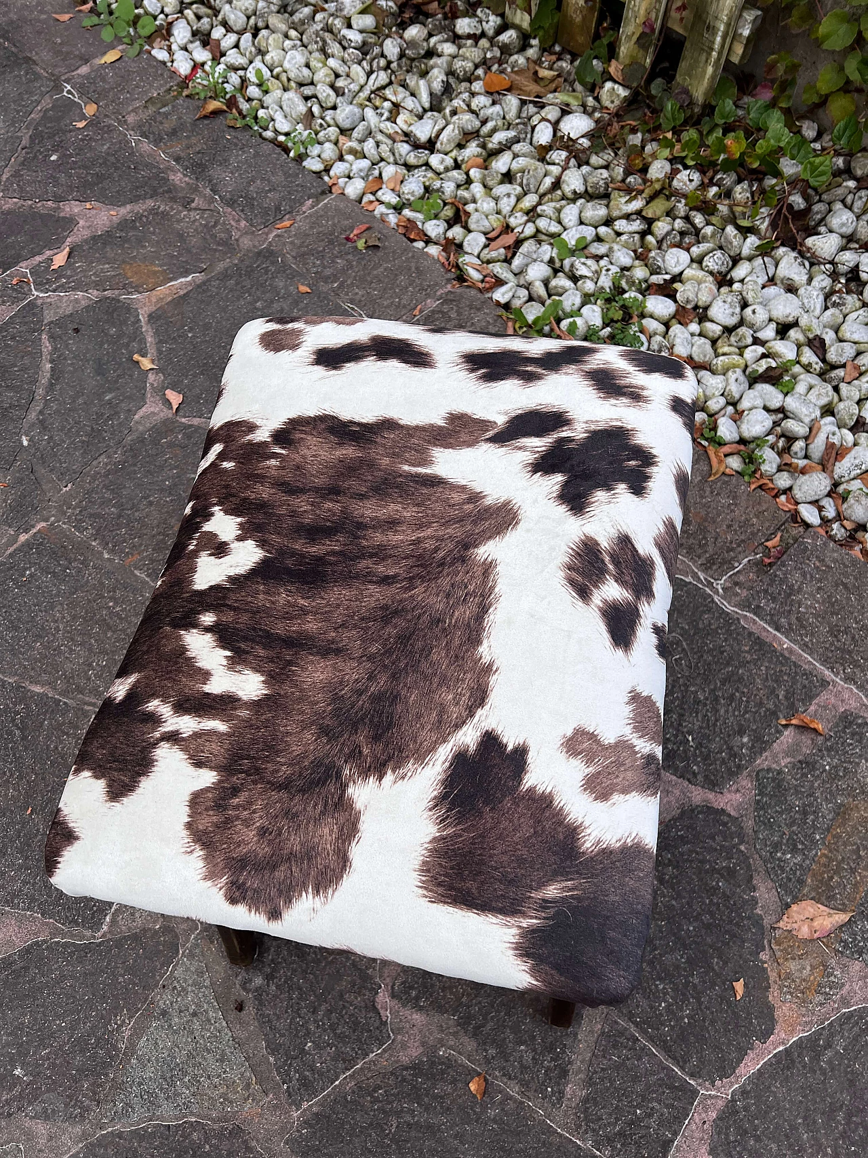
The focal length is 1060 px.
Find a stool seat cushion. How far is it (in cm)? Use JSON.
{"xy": [407, 660], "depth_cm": 83.5}
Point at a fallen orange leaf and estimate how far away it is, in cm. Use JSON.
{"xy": [812, 920], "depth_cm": 108.4}
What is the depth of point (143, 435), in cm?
138.9
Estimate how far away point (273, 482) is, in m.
0.92
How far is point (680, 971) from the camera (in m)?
1.06
